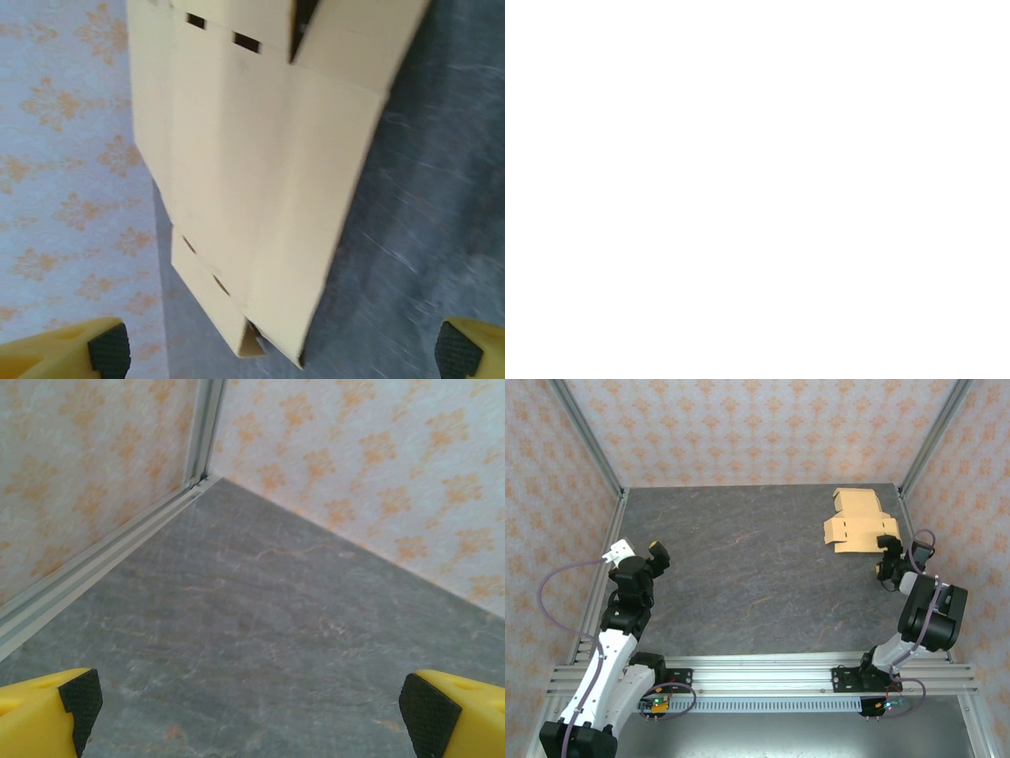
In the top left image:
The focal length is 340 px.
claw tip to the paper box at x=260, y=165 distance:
0.080 m.
